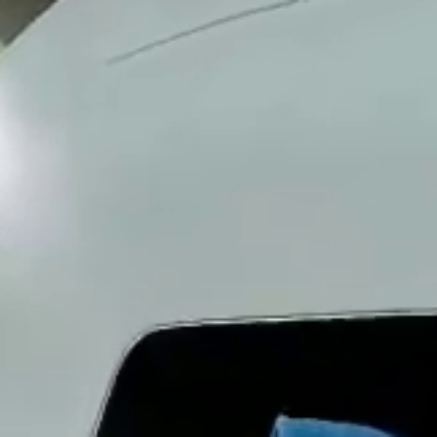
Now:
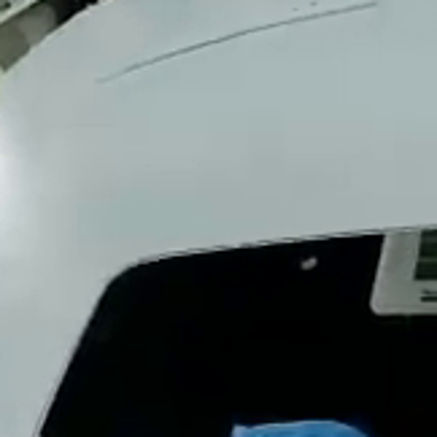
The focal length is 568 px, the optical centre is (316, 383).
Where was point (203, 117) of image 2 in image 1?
[232, 111]
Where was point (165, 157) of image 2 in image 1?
[192, 163]
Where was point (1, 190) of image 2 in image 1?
[3, 194]
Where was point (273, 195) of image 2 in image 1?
[333, 223]
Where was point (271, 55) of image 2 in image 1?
[304, 34]
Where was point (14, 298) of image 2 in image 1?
[26, 339]
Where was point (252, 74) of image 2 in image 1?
[284, 57]
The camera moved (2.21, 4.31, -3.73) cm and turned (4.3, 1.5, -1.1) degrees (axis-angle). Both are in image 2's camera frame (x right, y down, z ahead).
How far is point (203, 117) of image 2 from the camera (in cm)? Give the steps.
Same point in image 1: (232, 111)
Lens distortion: too large to triangulate
Depth: about 34.9 cm
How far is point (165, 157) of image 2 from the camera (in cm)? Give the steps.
Same point in image 1: (192, 163)
Lens distortion: too large to triangulate
Depth: about 32.7 cm
